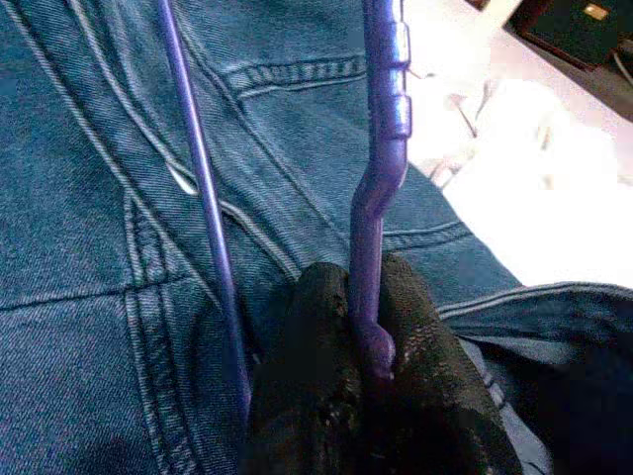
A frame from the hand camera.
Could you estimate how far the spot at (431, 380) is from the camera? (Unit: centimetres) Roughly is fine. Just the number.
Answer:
6
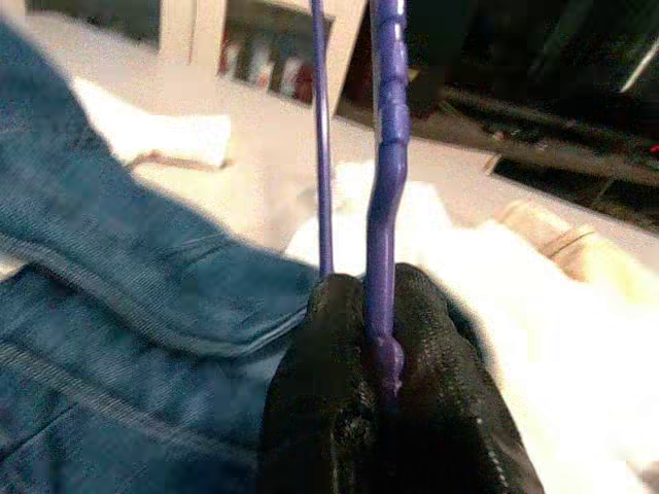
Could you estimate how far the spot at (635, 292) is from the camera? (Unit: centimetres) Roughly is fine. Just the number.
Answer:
35
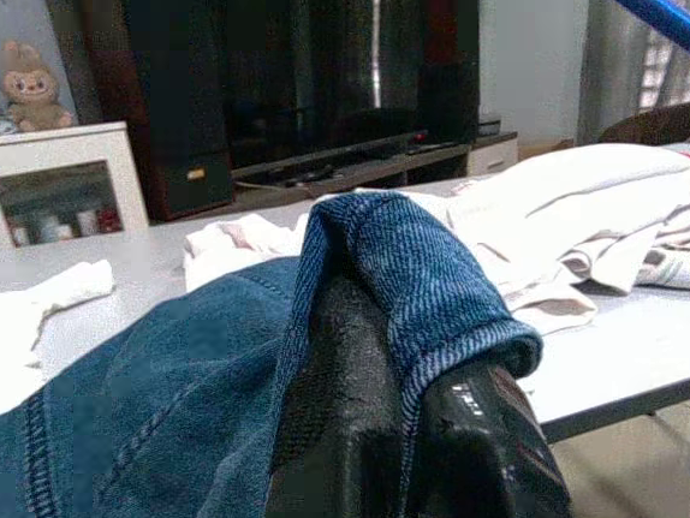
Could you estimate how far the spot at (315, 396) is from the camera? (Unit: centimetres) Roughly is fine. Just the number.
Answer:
6
